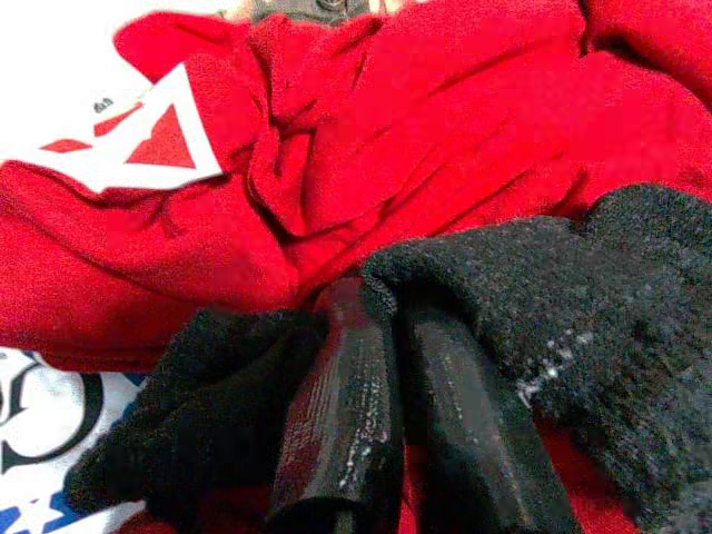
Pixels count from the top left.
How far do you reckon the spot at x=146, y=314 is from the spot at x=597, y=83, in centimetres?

15.2 centimetres

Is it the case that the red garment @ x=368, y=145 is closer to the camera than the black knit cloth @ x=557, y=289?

No

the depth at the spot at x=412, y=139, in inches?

5.0 inches

